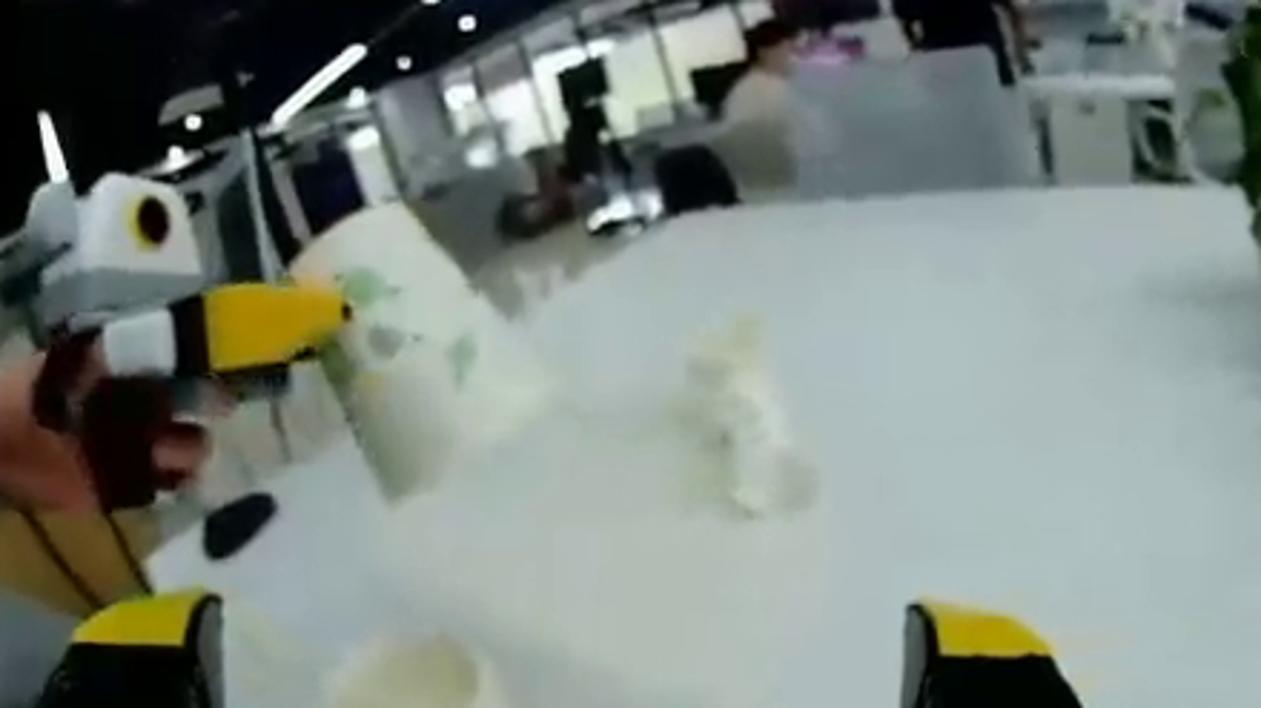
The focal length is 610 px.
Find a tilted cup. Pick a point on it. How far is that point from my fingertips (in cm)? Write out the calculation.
Where the fingertips would meet: pixel (607, 588), depth ≈ 12.8 cm
Tilted cup: pixel (416, 379), depth ≈ 18.3 cm
Ahead = object depth − fingertip depth = 18.3 − 12.8 = 5.5 cm
Right of the fingertips ≈ -5.4 cm
Down from the fingertips ≈ -4.3 cm
Distance = √(ahead² + right² + down²) = √(5.5² + (-5.4)² + (-4.3)²) = 8.8 cm
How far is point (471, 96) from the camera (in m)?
5.44
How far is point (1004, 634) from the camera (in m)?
0.08
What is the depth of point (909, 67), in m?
0.90
